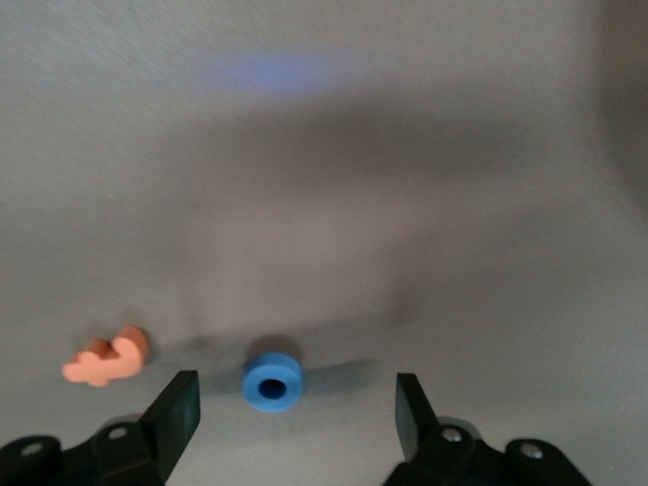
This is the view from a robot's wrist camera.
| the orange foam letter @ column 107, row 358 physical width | 1.6 centimeters. |
